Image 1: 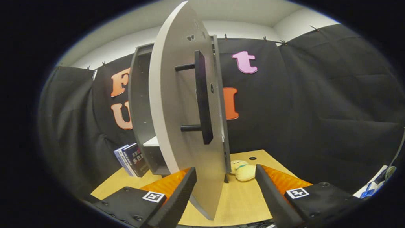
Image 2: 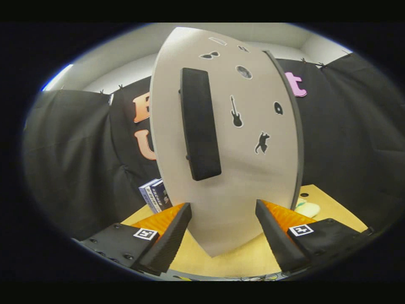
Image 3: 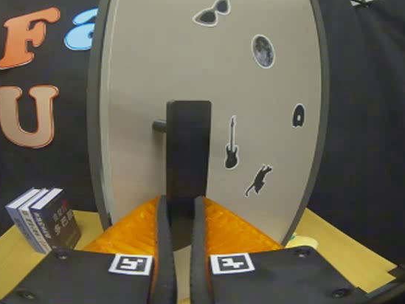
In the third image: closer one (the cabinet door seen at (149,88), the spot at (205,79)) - The cabinet door seen at (149,88)
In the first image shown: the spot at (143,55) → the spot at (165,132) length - 62.9cm
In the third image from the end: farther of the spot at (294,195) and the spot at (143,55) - The spot at (143,55)
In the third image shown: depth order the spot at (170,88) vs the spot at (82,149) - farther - The spot at (82,149)
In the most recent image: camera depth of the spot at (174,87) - 14.7cm
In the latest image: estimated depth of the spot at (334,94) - 79.5cm
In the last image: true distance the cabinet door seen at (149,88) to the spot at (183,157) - 5.2cm
